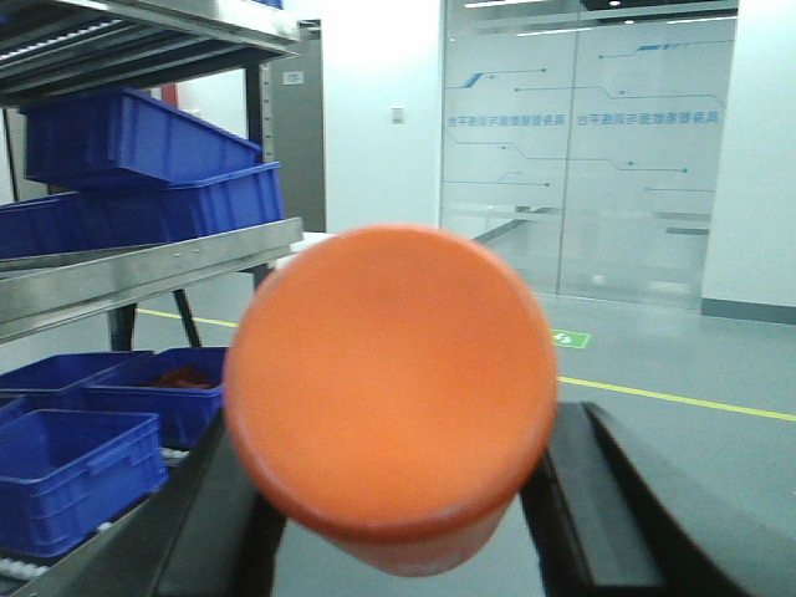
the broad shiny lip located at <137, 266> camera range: 1026 millimetres
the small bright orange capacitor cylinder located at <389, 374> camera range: 80 millimetres
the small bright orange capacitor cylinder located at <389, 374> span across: 43 millimetres
